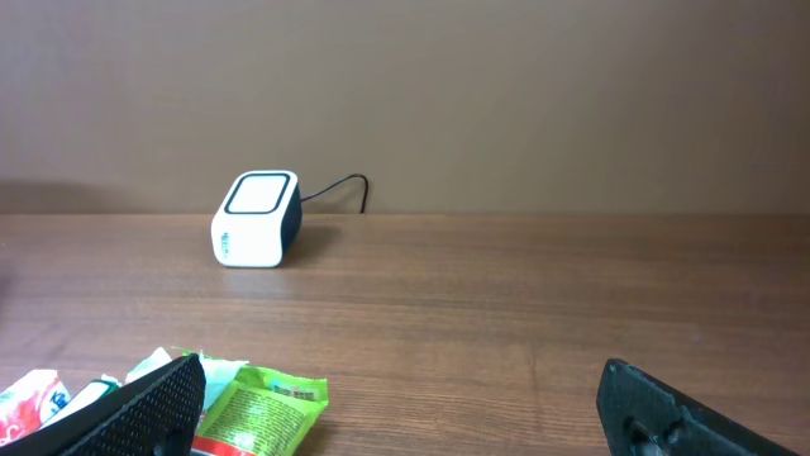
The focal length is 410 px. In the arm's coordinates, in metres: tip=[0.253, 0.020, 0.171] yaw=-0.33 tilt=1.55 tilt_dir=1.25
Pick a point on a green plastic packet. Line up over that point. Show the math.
Green plastic packet: at (260, 418)
Spot straight below the gripper: below the image
Error right in the image ~ -0.097 m
Error up in the image ~ 0.111 m
Image right, in the arm's axes = (cos(yaw), sin(yaw)) = (cos(-0.33), sin(-0.33)) = (0.946, -0.324)
Image up, in the arm's axes = (-sin(yaw), cos(yaw)) = (0.324, 0.946)
Move = error right * image right + error up * image up = -0.097 * (0.946, -0.324) + 0.111 * (0.324, 0.946) = (-0.056, 0.136) m
New position = tip + move = (0.253, 0.020) + (-0.056, 0.136) = (0.197, 0.156) m
Distance to move = sqrt((-0.056)**2 + 0.136**2) = 0.147 m
Lined up to begin with (within 0.02 m)? 0.147 >= 0.02, so no
